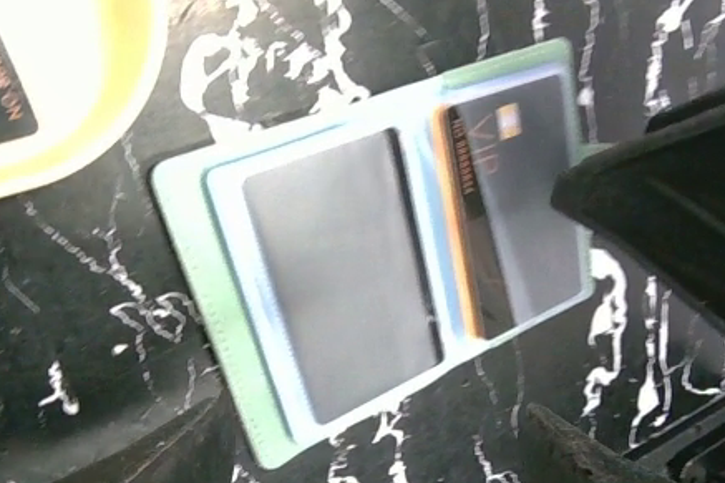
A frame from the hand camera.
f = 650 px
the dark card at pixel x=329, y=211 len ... 82 mm.
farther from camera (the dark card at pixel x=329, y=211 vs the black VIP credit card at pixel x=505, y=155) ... The black VIP credit card.
